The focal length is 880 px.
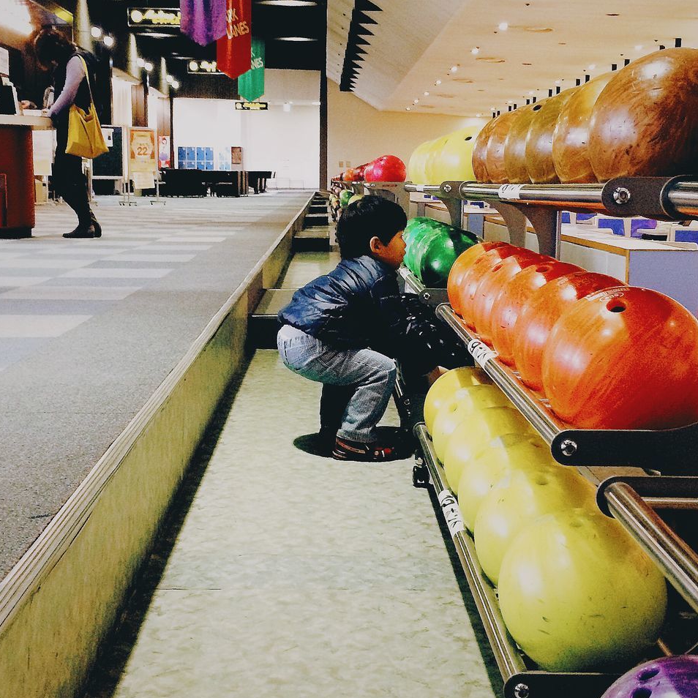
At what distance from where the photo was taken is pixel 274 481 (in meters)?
3.37

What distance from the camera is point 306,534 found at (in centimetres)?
286

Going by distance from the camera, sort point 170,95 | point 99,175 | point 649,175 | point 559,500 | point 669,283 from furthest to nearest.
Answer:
1. point 170,95
2. point 99,175
3. point 669,283
4. point 559,500
5. point 649,175

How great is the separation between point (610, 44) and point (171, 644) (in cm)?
1700

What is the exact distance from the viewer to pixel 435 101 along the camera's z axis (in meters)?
30.4

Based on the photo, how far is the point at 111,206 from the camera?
16.6m

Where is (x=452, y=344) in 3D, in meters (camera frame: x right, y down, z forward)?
(0.43, -0.02, 3.67)

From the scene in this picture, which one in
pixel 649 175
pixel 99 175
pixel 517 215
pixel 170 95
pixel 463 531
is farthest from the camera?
pixel 170 95

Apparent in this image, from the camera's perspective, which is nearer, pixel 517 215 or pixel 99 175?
pixel 517 215

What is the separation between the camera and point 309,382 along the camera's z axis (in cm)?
501

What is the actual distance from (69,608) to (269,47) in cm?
3169

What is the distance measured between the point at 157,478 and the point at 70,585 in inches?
38.3

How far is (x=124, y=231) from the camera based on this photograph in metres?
9.61

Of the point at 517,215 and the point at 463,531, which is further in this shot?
the point at 517,215

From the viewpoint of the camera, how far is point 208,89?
32191mm

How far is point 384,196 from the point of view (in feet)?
17.8

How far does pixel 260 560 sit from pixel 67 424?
2.38 ft

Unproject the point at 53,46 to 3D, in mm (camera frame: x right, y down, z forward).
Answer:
(-2574, -2630, 7510)

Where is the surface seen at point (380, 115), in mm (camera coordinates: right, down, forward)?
(1265, -9509, 35307)

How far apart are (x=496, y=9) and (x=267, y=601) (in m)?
13.4

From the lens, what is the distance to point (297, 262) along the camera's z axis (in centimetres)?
1113

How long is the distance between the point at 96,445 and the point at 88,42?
68.2 feet

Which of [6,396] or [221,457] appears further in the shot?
[221,457]
